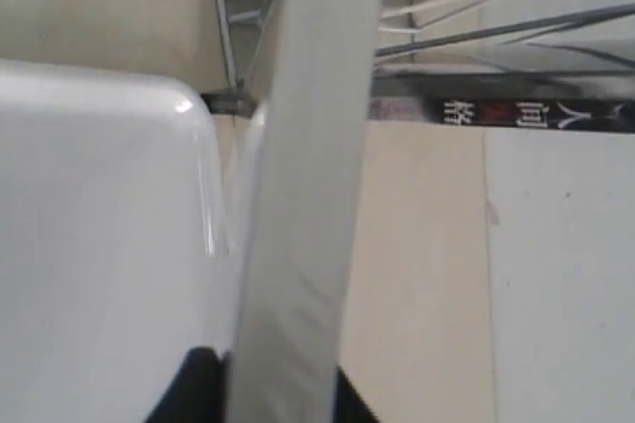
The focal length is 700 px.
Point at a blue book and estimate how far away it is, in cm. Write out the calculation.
Pixel: (307, 185)
Opposite edges: (248, 235), (352, 246)
Span in pixels = √((352 − 248)² + (246 − 235)²) = 105 px
Actual span ≈ 1.2 cm
Depth = focal length × actual span / span in pixels = 700 × 1.2 / 105 = 8.0 cm
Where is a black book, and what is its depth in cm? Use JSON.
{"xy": [520, 114], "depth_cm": 25.2}
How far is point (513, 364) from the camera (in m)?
0.567
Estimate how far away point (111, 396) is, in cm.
32.4
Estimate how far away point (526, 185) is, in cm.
56.0
